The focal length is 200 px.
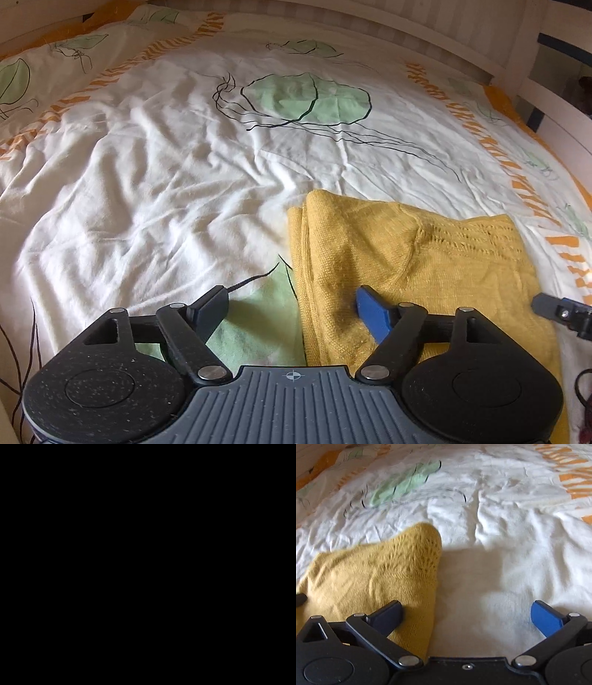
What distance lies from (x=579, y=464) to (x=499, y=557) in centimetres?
31.5

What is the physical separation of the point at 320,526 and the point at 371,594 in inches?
16.45

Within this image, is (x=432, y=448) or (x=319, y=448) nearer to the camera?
(x=432, y=448)

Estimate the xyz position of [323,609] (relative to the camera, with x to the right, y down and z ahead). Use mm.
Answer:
(-111, 42, 154)

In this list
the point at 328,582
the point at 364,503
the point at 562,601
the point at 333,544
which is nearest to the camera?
the point at 562,601

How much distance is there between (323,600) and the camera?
0.17 m

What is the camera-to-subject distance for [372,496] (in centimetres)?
48.6

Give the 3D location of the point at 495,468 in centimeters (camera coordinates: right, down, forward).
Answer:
(10.3, -20.1, 36.9)

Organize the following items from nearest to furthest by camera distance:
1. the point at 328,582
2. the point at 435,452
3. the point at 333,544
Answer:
1. the point at 328,582
2. the point at 333,544
3. the point at 435,452

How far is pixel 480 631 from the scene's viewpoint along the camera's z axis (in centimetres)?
13.2

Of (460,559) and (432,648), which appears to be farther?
(460,559)

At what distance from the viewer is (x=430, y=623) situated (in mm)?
140

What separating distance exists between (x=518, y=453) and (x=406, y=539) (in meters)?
0.42

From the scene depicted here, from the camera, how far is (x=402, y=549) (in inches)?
6.96

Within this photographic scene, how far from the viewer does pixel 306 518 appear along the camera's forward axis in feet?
1.90

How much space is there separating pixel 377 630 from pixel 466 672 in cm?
5.8

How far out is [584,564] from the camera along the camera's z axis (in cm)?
14.1

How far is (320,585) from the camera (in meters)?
0.19

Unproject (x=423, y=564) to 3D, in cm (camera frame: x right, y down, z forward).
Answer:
(-1.7, 0.0, 16.5)

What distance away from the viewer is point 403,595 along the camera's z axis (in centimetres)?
14.2

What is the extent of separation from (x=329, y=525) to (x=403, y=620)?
0.41 meters

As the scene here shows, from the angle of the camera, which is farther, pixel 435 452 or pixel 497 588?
pixel 435 452

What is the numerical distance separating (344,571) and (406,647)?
11.8cm
